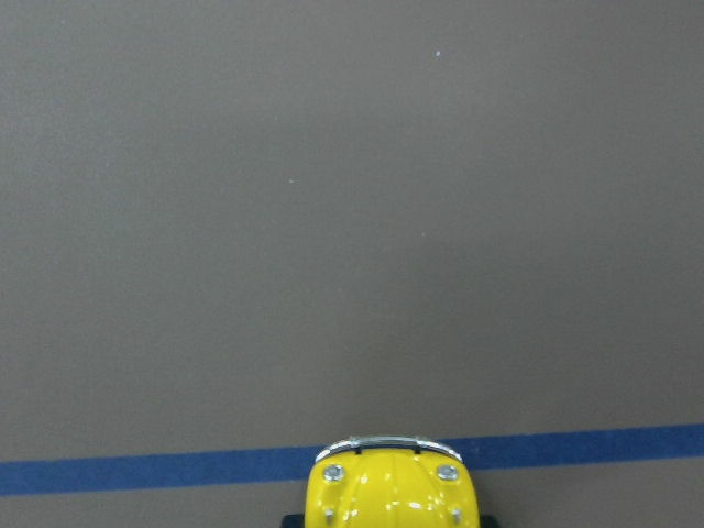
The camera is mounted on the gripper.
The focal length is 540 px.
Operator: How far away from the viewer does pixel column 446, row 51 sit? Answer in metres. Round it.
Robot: The scene depth at pixel column 446, row 51 is 0.18 metres.
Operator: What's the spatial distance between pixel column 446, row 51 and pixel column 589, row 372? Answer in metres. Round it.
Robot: Straight-line distance, pixel column 446, row 51 to pixel column 589, row 372: 0.11 metres.
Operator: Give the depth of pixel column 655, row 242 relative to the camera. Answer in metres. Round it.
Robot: In this image, the depth of pixel column 655, row 242 is roughly 0.17 metres.
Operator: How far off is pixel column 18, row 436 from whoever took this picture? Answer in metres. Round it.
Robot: The z-distance from the camera to pixel column 18, row 436 is 0.16 metres.
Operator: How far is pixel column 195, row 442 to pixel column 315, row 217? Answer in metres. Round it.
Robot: The distance separating pixel column 195, row 442 and pixel column 315, row 217 is roughly 0.08 metres.
